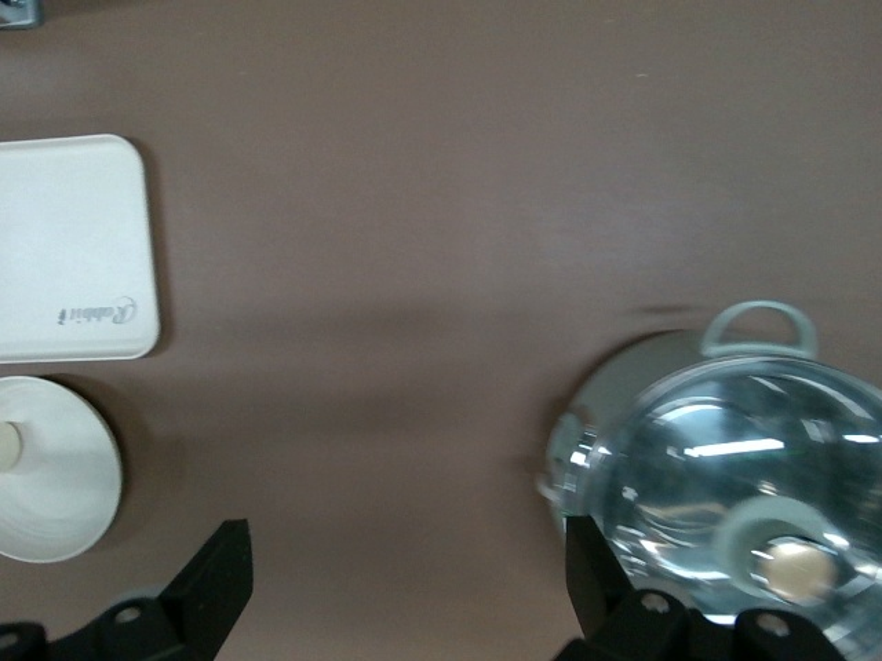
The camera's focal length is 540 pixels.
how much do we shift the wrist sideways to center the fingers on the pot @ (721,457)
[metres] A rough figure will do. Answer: It's 0.25 m right.
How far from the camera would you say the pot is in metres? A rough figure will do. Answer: The camera is 0.44 m from the pot.
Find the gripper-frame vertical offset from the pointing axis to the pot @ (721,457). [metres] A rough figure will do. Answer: It's 0.08 m down.
